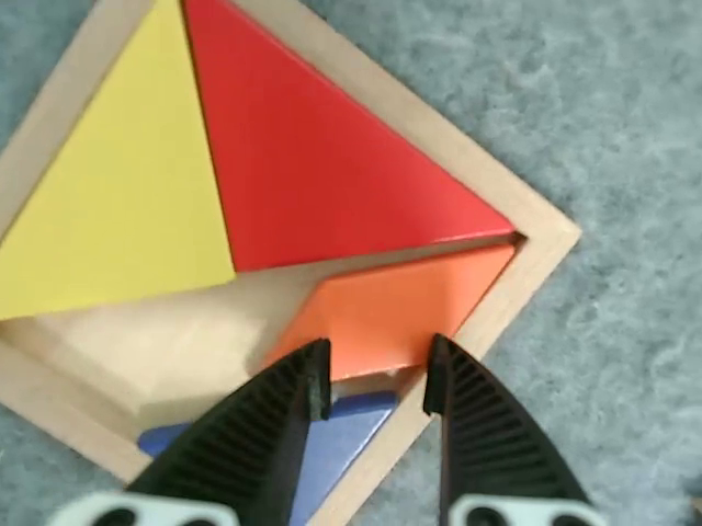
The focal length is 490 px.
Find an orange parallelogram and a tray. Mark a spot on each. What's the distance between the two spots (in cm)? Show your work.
Orange parallelogram: at (399, 306), depth ≈ 12.5 cm
Tray: at (538, 235), depth ≈ 11.9 cm
Gap in the image plane ≈ 3.7 cm
Depth gap = 12.5 − 11.9 = 0.6 cm
Straight-line distance = √(gap in the image plane² + depth gap²) = √(3.7² + 0.6²) = 3.7 cm
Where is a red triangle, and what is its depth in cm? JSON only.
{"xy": [317, 163], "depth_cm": 11.6}
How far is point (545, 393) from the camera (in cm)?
13.5
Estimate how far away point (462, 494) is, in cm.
7.8
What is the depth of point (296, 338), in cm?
12.7
